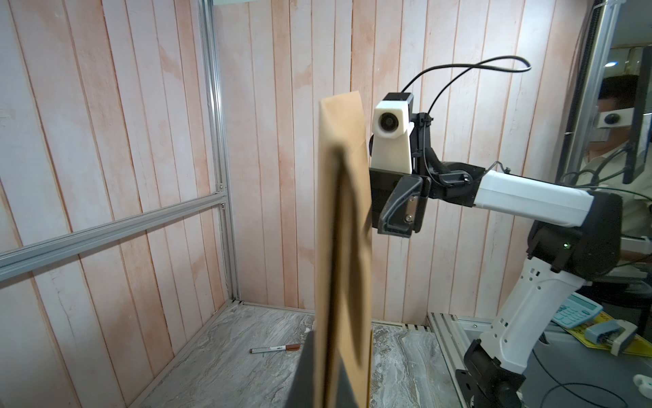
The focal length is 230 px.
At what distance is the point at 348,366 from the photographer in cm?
8.1

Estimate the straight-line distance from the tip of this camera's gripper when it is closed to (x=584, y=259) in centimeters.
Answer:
49.4

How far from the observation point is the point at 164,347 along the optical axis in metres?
0.611

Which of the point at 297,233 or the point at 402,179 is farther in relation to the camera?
the point at 297,233

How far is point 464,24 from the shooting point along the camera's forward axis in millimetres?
608

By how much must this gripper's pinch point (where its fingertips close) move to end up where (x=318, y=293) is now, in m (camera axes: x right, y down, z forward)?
(-0.001, -0.023, -0.016)

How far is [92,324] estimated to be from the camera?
0.454 meters

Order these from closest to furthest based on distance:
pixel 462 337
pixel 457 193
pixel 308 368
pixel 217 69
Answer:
pixel 308 368
pixel 457 193
pixel 462 337
pixel 217 69

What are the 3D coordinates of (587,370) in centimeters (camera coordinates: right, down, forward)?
(67.3, 37.9, 57.0)

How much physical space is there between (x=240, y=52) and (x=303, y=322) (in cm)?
83.5

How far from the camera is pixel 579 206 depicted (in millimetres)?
355

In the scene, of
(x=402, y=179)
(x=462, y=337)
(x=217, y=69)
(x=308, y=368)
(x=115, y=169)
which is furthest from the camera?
(x=217, y=69)

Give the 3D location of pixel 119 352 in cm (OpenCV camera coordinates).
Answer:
(-44.3, 29.6, 50.1)

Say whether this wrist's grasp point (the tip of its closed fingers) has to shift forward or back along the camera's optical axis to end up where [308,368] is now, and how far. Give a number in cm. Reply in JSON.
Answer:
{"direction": "back", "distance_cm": 2.4}

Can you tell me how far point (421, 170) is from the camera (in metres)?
0.338

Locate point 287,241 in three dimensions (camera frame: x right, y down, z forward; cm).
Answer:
(-11.8, 11.1, 82.7)

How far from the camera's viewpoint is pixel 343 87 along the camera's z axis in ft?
2.293

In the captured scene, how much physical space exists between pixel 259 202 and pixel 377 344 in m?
0.565

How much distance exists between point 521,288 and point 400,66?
0.592 m

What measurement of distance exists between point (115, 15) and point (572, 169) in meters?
1.126

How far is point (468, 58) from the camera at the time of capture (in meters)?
0.623

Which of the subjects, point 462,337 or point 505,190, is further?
point 462,337

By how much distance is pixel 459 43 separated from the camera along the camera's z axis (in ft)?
2.033

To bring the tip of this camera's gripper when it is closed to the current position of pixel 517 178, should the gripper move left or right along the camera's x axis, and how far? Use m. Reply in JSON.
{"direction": "right", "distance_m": 0.309}

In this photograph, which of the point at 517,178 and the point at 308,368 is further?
the point at 517,178

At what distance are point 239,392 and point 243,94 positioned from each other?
78.3cm

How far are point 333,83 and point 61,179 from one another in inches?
26.04
